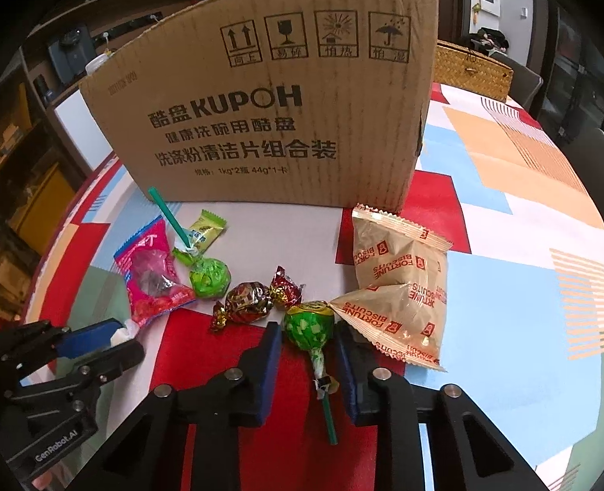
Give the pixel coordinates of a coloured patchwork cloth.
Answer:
(518, 229)

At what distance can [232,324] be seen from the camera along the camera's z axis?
0.134 metres

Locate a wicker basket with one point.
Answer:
(473,71)

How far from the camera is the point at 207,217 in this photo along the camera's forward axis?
173 millimetres

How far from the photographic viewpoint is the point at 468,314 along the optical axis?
4.61 inches

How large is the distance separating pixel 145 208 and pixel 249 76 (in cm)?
18.5

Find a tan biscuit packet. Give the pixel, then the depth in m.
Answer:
[401, 284], 0.096 m

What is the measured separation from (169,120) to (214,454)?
167mm

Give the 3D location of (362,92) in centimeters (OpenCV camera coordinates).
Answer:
(2.7, -7.1, 9.3)

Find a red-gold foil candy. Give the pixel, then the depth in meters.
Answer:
[249, 301], 0.122 meters

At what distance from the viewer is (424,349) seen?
0.092 m

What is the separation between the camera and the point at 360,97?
9.6 centimetres

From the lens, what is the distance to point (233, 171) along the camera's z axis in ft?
0.515

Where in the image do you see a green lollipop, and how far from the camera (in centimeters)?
(309, 327), 10.7 centimeters

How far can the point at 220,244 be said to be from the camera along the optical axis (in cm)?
16.8

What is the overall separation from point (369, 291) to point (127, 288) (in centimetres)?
14.6

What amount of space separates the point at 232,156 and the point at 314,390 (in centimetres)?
14.6

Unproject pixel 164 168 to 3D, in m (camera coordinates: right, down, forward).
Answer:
(-0.108, -0.063, 0.161)

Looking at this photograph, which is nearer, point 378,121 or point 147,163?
point 378,121

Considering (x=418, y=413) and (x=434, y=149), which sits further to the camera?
(x=434, y=149)

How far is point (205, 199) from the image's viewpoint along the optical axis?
19.1 cm

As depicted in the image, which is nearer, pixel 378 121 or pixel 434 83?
pixel 378 121
